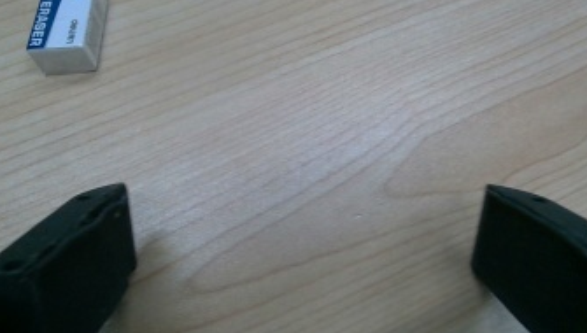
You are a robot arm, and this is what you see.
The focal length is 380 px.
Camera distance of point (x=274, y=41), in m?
The depth is 0.13 meters.

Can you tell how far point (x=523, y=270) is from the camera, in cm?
8 centimeters, roughly.

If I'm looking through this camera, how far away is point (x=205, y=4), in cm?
Somewhere near 14 centimeters.

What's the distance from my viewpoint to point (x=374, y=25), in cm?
About 14 centimeters.

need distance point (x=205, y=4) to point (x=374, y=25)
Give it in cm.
Looks like 6 centimeters.

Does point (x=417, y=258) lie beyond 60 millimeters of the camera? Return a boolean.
True

